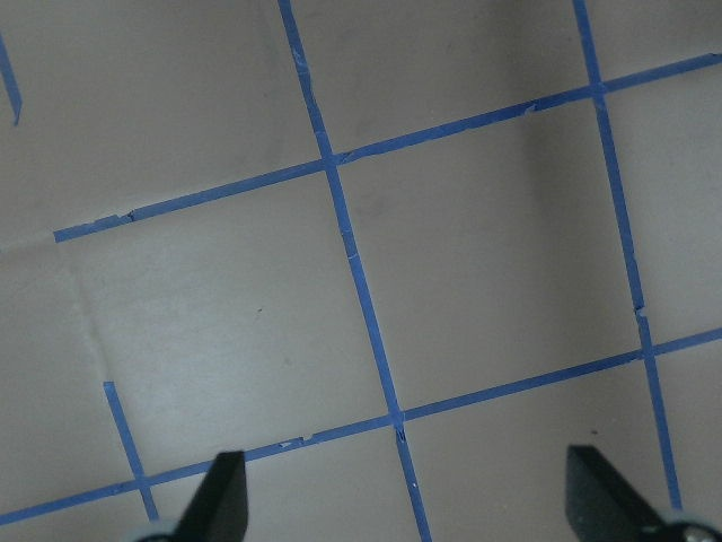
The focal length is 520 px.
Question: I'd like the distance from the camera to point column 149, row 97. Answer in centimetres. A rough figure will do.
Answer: 44

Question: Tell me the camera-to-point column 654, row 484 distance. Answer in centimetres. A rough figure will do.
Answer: 50

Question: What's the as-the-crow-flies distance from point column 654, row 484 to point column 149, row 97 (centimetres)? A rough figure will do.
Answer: 58

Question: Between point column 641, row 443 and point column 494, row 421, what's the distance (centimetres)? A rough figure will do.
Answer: 14

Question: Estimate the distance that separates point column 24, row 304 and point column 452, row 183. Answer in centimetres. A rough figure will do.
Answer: 40

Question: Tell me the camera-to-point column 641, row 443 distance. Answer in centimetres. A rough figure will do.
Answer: 49

